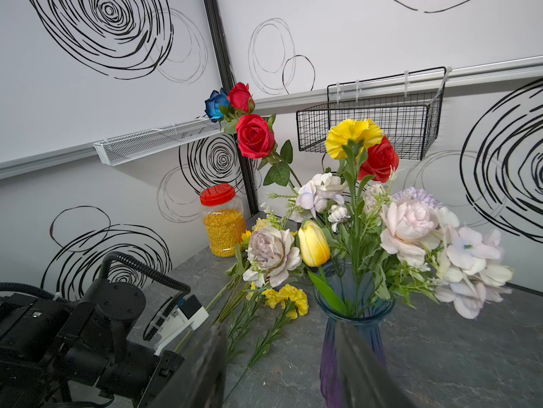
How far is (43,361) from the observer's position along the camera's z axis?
24.7cm

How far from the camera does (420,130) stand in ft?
1.684

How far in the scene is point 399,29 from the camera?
0.477m

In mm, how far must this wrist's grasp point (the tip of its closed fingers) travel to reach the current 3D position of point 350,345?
29

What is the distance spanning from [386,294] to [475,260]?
0.281 ft

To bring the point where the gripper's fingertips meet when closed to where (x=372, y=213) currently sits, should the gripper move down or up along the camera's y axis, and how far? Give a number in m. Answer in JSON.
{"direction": "up", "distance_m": 0.040}

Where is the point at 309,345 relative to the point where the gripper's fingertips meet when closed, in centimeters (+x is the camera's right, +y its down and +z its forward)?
(7.2, 21.5, 36.2)

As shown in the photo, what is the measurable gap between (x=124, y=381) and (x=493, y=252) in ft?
1.385

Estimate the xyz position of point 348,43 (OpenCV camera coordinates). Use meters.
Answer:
(0.192, -0.372, 0.555)

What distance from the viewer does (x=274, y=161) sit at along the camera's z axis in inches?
15.69

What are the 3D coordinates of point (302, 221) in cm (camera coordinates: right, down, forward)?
(3.9, 2.0, 28.3)

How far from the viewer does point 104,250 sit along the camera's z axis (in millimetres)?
675

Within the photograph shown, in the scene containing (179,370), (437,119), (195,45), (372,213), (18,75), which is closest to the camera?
(179,370)

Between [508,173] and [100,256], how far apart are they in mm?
1023

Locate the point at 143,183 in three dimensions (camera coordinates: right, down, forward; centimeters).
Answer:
(-39.5, -5.9, 72.3)

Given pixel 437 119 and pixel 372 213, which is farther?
pixel 437 119

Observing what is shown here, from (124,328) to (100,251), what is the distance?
19.32 inches

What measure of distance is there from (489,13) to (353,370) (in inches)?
23.64

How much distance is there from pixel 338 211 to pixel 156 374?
1.007ft

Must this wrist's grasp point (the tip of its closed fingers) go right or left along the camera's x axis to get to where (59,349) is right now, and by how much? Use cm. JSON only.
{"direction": "left", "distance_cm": 23.3}

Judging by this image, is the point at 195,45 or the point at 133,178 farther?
the point at 195,45

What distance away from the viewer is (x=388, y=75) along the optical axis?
521 millimetres

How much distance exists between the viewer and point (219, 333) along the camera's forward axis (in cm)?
8.6

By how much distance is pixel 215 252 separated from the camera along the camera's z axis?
2.478 ft

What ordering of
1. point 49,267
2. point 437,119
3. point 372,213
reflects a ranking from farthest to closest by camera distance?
1. point 49,267
2. point 437,119
3. point 372,213

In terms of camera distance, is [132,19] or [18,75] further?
[132,19]

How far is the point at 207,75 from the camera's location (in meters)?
0.816
